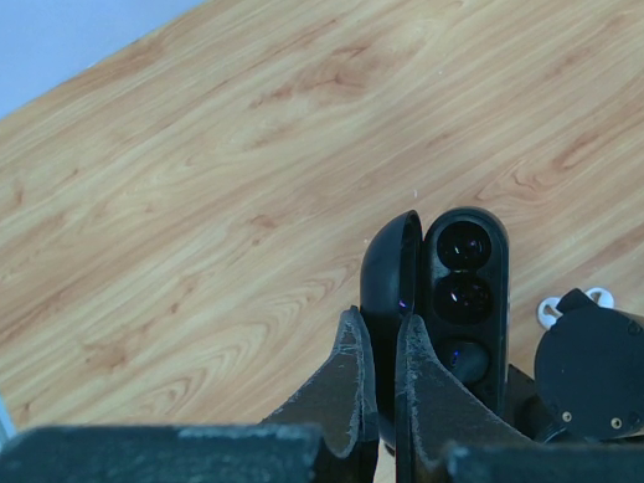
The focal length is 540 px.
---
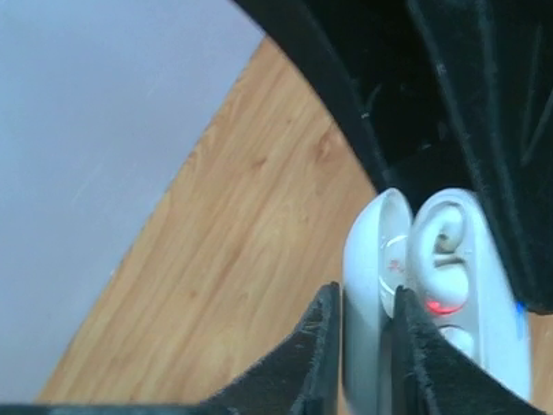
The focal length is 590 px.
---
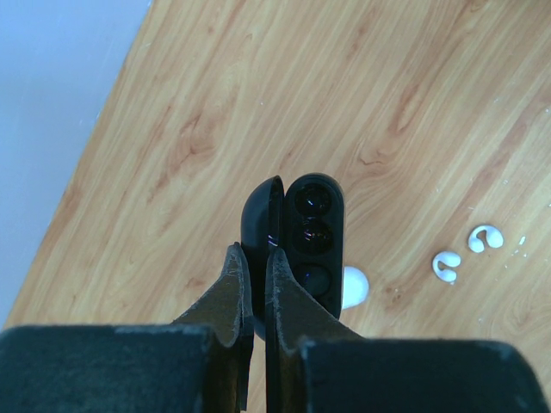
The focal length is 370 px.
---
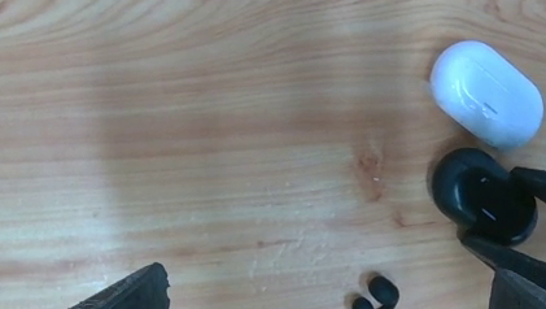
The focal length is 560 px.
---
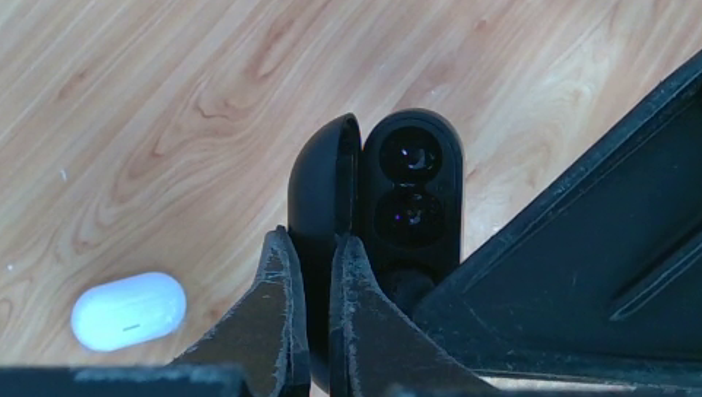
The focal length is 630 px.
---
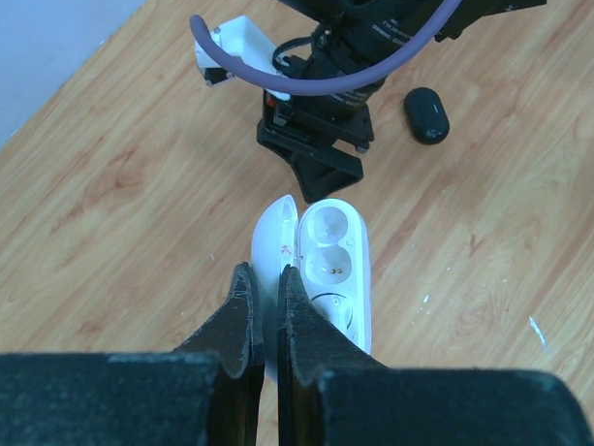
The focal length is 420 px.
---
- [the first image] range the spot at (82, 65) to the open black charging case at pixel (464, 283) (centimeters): 56
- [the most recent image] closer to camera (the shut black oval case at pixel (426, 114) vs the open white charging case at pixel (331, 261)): open white charging case
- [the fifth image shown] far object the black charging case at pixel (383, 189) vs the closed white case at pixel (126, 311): closed white case
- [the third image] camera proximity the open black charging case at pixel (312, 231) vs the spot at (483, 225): open black charging case at pixel (312, 231)
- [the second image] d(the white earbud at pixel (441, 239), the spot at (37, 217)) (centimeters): 46
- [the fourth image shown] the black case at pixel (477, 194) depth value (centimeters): 29
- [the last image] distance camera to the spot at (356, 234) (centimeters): 14
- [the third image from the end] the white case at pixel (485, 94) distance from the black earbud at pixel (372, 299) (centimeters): 12
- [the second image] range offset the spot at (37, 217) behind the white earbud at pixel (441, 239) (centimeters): 39
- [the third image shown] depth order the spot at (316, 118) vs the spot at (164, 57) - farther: spot at (164, 57)
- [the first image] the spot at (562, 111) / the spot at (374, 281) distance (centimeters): 44
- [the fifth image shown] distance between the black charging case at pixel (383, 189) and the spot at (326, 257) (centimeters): 3
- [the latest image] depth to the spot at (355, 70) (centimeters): 30
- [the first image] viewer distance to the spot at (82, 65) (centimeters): 58
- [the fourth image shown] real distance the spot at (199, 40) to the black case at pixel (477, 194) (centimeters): 16
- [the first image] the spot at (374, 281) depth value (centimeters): 13
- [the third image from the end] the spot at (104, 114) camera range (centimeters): 28
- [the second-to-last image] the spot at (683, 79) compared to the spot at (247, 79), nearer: spot at (683, 79)
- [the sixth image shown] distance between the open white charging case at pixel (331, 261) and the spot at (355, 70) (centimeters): 21
